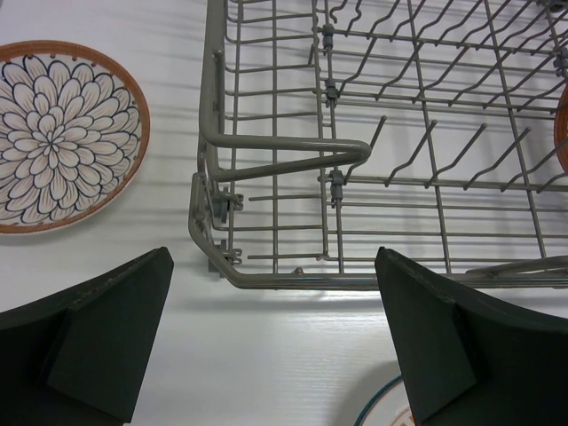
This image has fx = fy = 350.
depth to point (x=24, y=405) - 0.069 meters.
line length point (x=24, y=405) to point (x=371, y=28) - 0.485 meters.
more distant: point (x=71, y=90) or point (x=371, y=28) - Point (x=371, y=28).
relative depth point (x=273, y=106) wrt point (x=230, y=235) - 0.057 meters.
